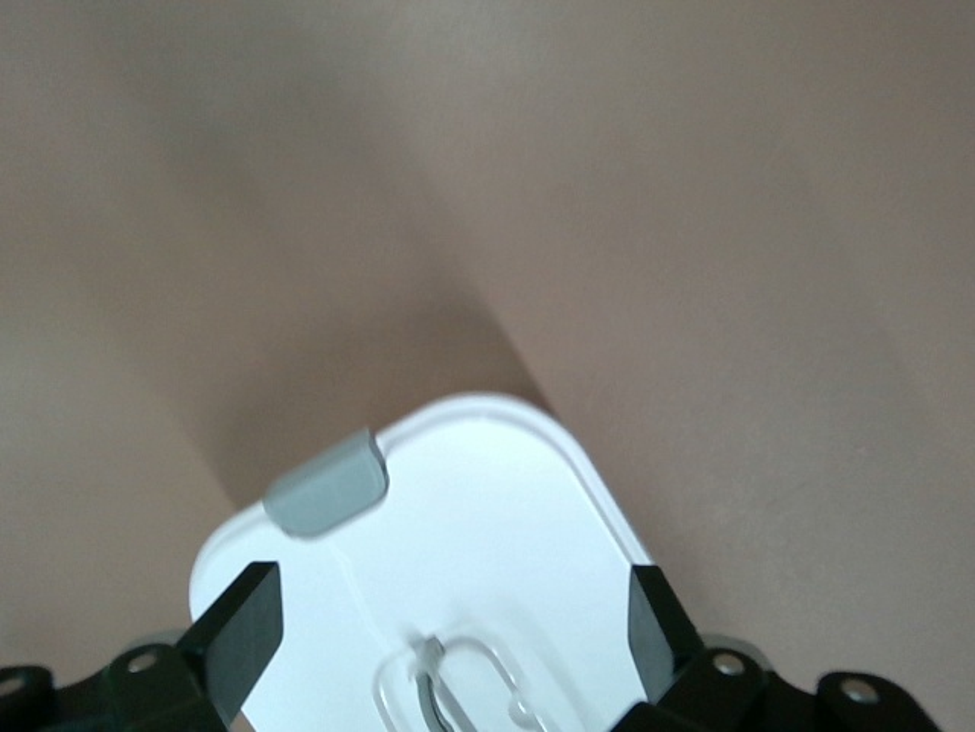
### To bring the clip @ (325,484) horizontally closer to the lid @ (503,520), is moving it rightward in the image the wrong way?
No

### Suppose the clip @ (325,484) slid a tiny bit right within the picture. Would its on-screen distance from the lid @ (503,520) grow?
No

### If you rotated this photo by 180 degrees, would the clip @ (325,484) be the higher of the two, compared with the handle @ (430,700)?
No

